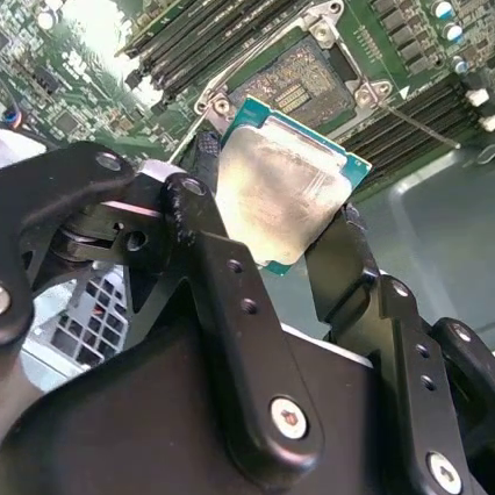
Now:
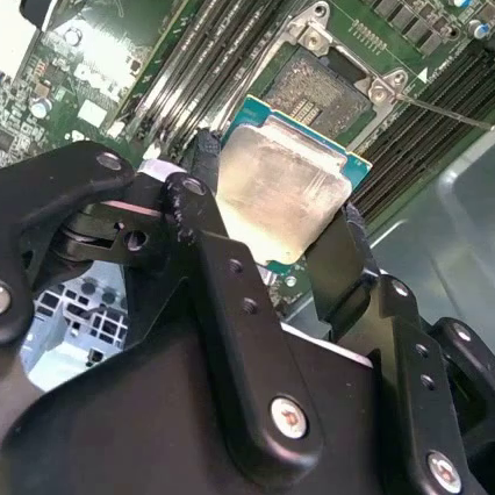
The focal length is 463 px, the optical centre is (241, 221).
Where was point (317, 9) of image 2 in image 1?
[333, 6]
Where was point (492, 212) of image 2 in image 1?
[432, 223]
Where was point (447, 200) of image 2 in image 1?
[396, 208]
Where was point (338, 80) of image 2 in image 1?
[333, 75]
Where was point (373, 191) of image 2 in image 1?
hidden
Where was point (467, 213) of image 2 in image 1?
[411, 220]
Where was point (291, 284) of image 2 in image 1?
hidden
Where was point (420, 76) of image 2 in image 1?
[401, 91]
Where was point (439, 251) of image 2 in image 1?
[380, 248]
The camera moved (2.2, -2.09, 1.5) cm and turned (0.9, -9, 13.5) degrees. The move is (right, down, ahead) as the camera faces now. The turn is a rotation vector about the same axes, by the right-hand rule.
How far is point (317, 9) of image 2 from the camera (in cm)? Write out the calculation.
In image 1: (333, 6)
Lens distortion: small
Corrected for the turn = (333, 6) rotated by (-0.9, 9, -13.5) degrees = (355, -17)
Parallax in x = 355 - 317 = 38 px
Pixels from centre = 355 - 241 = 114 px
Depth = (focal length · move right - pixels from centre · move ahead) / parallax = (463 · 2.2 - 114 · 1.5) / 38 = (1018.6 - 171) / 38 = 847.6 / 38 = 22.3 cm
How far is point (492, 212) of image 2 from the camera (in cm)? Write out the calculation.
In image 1: (432, 223)
Lens distortion: small
Corrected for the turn = (432, 223) rotated by (-0.9, 9, -13.5) degrees = (518, 173)
Parallax in y = 173 - 212 = -39 px
Pixels from centre = 173 - 221 = -48 px
Depth = (focal length · move down - pixels from centre · move ahead) / parallax = (463 · (-2.09) - (-48) · 1.5) / (-39) = (-967.67 - (-72)) / (-39) = -895.67 / (-39) = 23.0 cm
